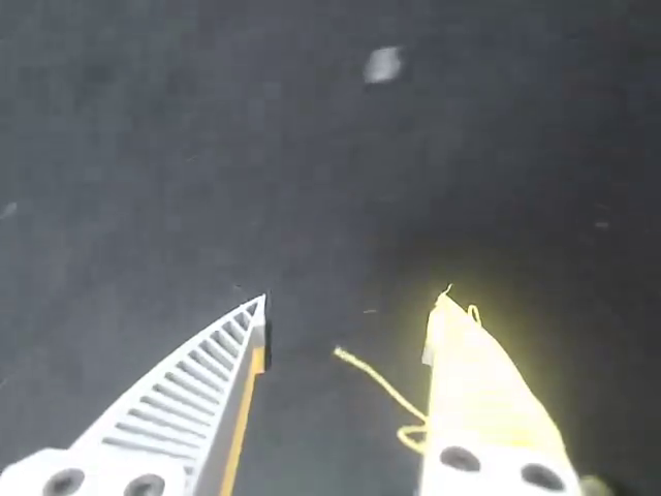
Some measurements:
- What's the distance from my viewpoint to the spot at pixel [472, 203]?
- Roughly 17.2 cm.
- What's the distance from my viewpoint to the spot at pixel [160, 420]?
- Roughly 8.5 cm.
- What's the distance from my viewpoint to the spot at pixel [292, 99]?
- Roughly 17.4 cm.
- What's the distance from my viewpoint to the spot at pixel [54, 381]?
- Roughly 19.8 cm.
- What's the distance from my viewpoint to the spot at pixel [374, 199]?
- Roughly 17.6 cm.
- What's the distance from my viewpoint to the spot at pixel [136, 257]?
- Roughly 18.8 cm.
